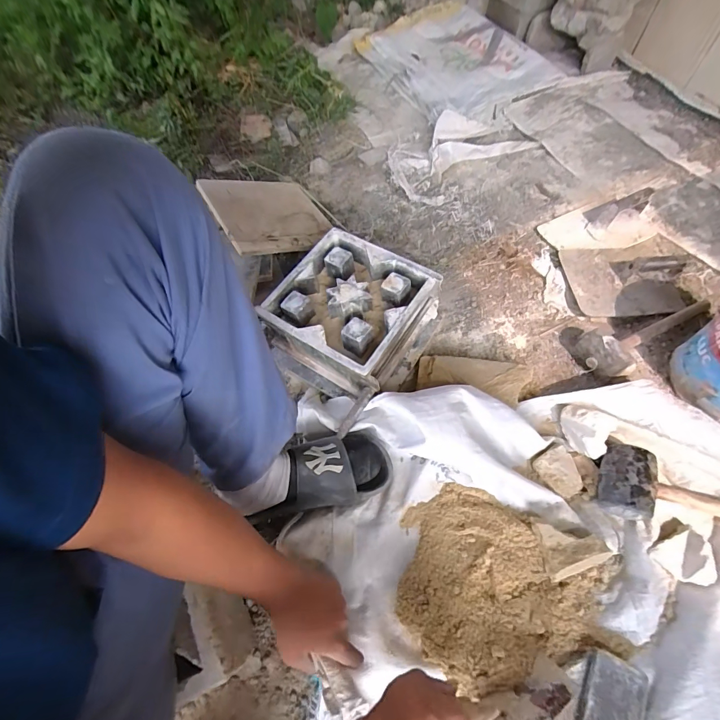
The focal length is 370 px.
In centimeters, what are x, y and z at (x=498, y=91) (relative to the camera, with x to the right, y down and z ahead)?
(41.6, -80.7, 112.2)

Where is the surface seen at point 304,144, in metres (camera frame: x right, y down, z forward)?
(-0.155, -0.600, 1.042)

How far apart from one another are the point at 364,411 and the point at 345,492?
5.28 inches

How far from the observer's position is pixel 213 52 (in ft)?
3.322

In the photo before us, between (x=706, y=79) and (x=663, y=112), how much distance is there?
4.14 inches

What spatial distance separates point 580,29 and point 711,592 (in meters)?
1.404

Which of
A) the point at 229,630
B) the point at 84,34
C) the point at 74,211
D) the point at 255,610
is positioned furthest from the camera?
the point at 84,34

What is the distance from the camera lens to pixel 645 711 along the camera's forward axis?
1.464ft

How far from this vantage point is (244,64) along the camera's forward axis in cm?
103.7

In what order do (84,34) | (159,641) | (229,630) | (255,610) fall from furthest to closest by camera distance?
1. (84,34)
2. (255,610)
3. (229,630)
4. (159,641)

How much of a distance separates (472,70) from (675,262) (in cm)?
91.6

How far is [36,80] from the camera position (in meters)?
1.044

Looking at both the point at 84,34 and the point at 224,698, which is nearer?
the point at 224,698

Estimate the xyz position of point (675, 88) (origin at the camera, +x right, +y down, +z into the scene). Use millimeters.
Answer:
(909, -782, 1076)

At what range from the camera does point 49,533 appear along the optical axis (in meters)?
0.231

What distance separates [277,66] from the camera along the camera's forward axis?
1068 millimetres

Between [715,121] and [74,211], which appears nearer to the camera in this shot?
[74,211]

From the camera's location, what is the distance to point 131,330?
30.1 cm

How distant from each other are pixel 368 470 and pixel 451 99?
1150mm

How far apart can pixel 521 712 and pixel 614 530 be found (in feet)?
0.890

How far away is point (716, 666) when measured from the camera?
454 millimetres

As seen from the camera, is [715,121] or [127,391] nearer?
[127,391]

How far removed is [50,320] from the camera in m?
0.270
